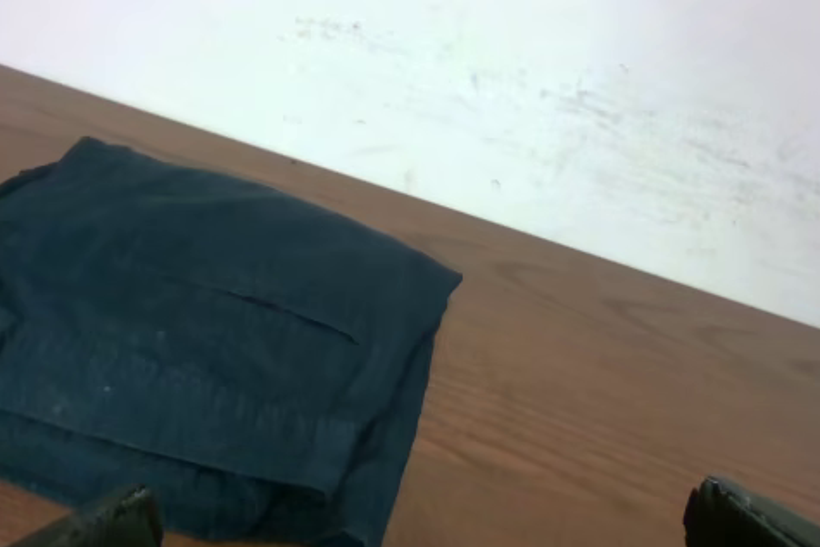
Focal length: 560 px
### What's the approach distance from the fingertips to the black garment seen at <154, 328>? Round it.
17cm.

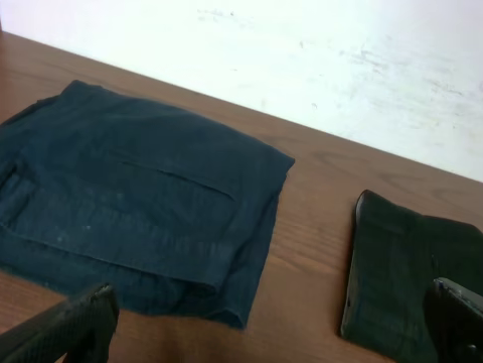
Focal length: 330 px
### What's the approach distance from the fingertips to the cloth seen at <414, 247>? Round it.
22cm.

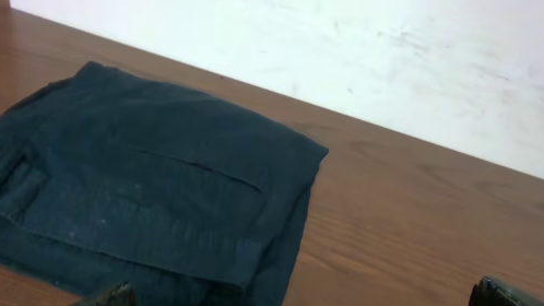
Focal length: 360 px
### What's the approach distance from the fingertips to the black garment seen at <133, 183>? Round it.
17cm.

